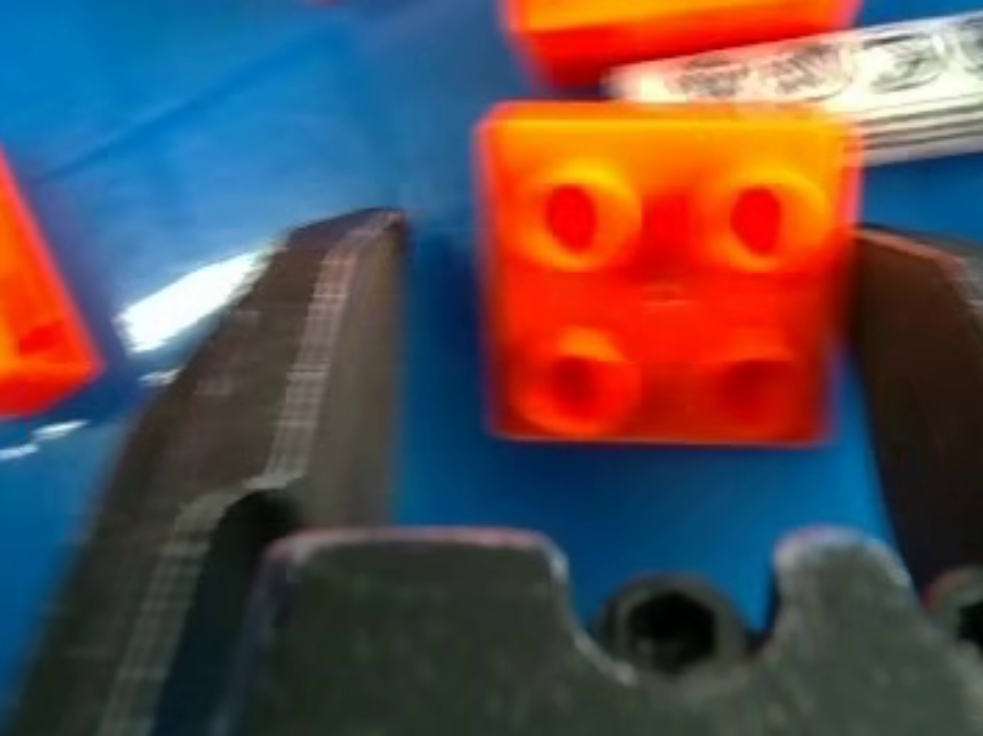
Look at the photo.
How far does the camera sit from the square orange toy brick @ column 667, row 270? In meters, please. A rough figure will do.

0.10m

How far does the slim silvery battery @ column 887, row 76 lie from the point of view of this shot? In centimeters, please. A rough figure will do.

10cm

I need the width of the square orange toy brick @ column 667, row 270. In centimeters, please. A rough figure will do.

3cm

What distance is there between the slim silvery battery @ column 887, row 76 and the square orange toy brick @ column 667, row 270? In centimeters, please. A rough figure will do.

3cm

